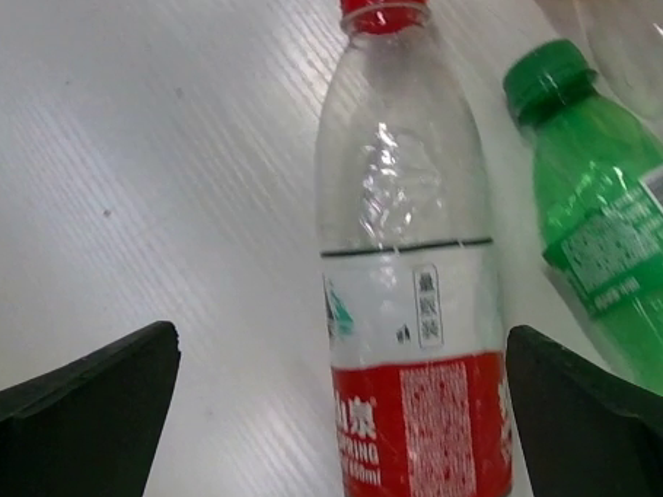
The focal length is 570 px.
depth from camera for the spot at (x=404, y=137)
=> Somewhere near 18.8 cm.
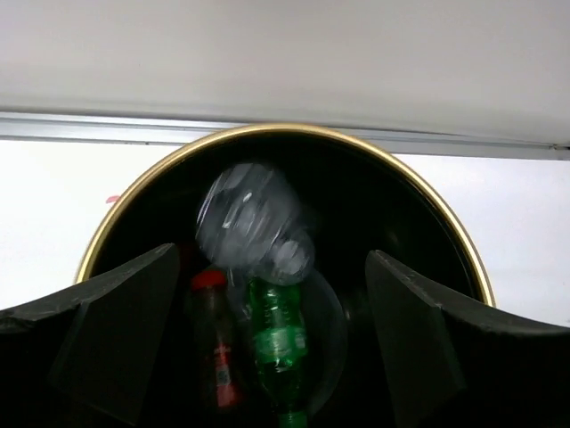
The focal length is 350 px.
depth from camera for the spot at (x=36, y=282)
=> Somewhere near 40.7 cm.
